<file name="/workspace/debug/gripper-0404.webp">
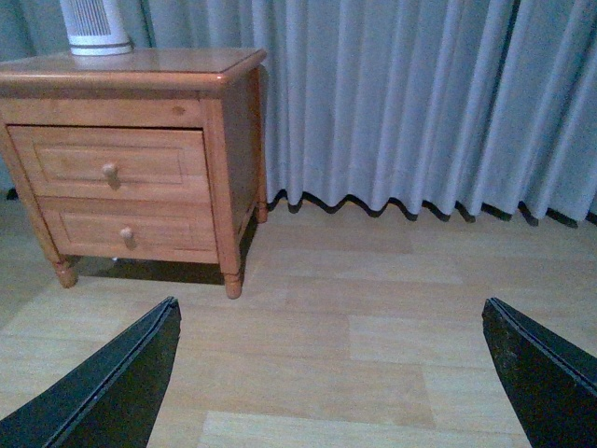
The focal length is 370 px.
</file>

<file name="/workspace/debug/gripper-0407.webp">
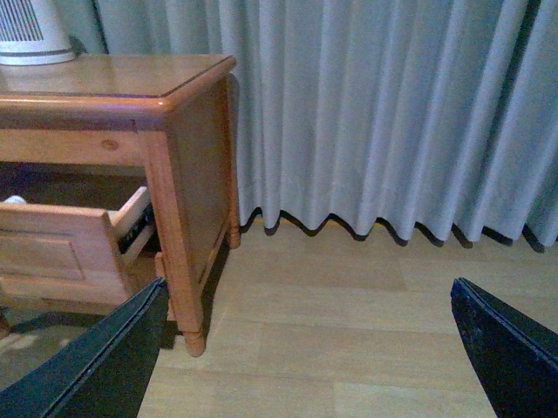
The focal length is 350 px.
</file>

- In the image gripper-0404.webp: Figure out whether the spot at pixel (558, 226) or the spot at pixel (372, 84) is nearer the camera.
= spot at pixel (372, 84)
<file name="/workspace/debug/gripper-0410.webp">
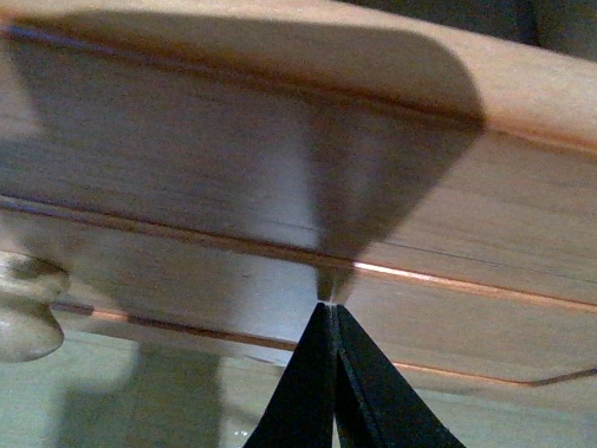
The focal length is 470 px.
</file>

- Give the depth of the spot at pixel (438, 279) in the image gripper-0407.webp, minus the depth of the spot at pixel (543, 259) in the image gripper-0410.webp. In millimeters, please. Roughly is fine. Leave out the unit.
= 835
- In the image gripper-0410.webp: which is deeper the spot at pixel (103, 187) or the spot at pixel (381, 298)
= spot at pixel (381, 298)
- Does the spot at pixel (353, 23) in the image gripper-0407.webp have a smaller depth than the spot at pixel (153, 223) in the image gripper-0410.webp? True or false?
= false
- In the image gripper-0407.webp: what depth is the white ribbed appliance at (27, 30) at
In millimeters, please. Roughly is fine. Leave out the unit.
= 618
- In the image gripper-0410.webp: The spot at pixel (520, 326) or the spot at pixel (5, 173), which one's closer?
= spot at pixel (5, 173)
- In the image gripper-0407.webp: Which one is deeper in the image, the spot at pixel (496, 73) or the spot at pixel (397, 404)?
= spot at pixel (496, 73)
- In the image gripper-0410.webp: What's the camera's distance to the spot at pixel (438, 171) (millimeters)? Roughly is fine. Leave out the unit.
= 60
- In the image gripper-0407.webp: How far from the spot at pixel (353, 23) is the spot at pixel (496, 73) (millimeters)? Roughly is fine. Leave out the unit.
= 324
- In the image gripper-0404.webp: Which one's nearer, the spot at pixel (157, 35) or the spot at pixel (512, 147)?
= spot at pixel (157, 35)
